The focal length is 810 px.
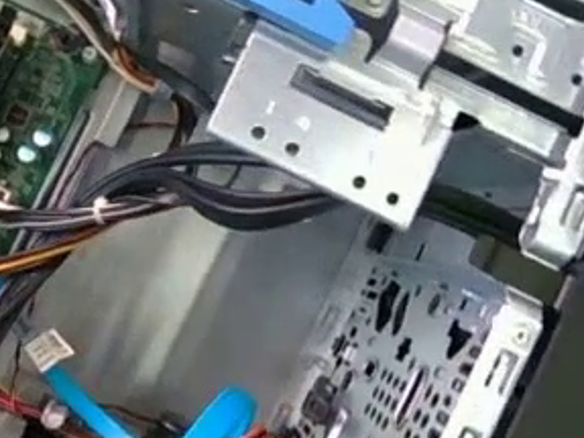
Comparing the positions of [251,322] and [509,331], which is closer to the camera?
[509,331]

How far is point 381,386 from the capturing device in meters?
0.31

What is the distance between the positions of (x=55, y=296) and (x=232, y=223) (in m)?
0.14

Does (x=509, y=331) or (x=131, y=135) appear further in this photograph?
(x=131, y=135)

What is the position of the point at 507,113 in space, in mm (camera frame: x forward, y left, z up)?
(231, -58, 29)

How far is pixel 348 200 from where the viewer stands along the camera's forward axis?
0.22m

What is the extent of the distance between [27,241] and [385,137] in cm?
15.5

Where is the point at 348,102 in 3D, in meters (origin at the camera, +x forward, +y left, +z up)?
(0.223, -0.015, 0.032)

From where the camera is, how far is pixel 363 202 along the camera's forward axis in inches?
8.71

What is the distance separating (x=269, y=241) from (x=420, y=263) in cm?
8.1

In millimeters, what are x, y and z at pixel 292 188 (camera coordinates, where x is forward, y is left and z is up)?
(265, 1, 10)

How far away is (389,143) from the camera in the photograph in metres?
0.22

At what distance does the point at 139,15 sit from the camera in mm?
257

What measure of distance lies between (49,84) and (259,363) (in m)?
0.16

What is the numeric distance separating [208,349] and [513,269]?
0.613 ft

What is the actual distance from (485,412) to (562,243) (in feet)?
0.16

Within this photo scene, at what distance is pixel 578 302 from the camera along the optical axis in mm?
221

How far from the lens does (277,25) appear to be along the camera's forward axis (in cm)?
21.7

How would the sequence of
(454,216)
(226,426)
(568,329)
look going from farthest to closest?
1. (454,216)
2. (568,329)
3. (226,426)

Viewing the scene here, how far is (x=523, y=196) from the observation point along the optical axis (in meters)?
0.25

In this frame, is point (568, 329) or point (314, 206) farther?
point (314, 206)

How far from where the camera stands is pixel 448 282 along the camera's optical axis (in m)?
0.29

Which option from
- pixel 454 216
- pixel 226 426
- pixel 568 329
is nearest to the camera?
pixel 226 426
